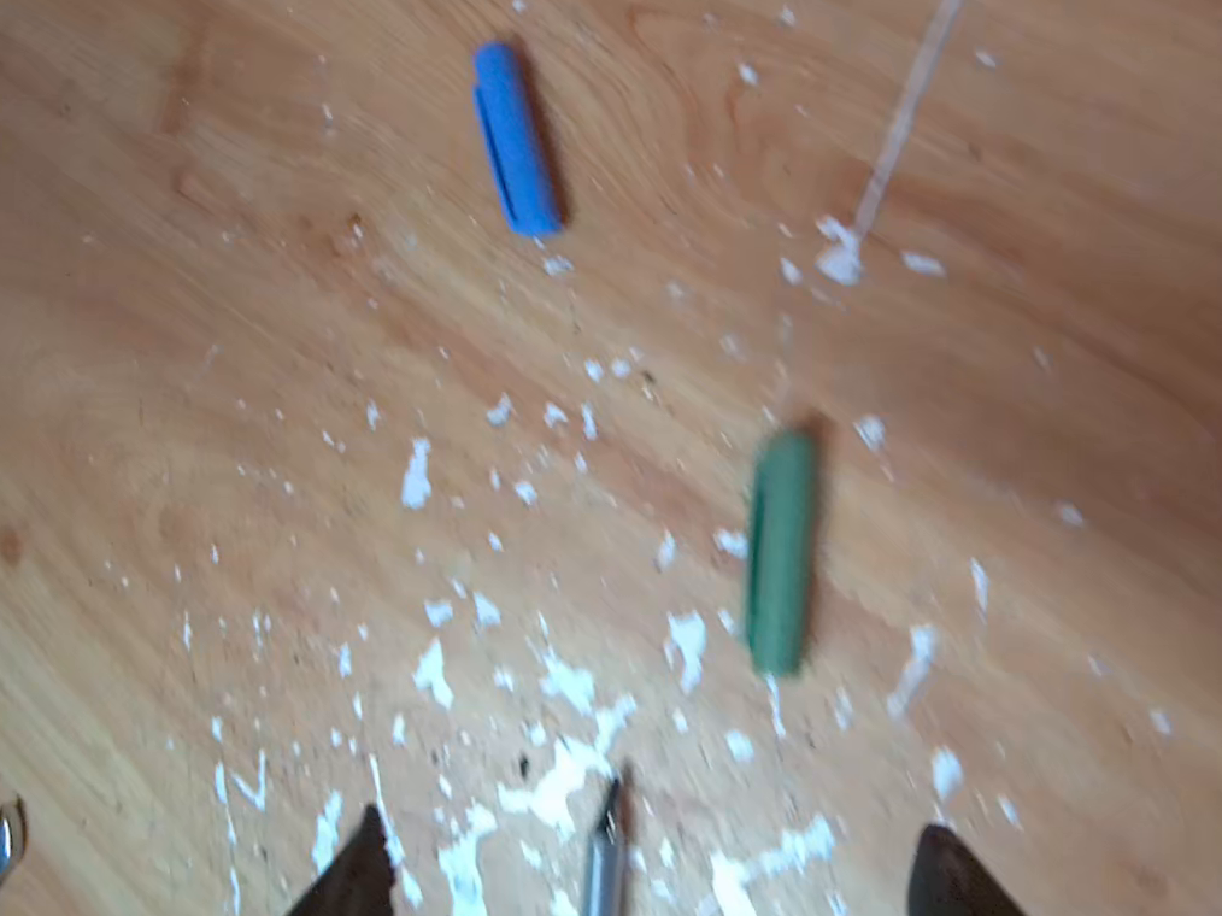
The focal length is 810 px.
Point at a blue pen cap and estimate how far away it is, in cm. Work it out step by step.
Location: (504, 107)
Endpoints: (488, 45), (538, 235)
Size in the image = sqrt((538 - 488)^2 + (235 - 45)^2) = 196 px
Real size ≈ 5.8 cm
Depth = focal length * real size / size in the image = 810 * 5.8 / 196 = 24.0 cm
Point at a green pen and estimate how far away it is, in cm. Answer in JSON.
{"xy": [609, 850], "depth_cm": 21.7}
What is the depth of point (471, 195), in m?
0.26
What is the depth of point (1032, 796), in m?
0.19
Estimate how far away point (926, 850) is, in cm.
9.0
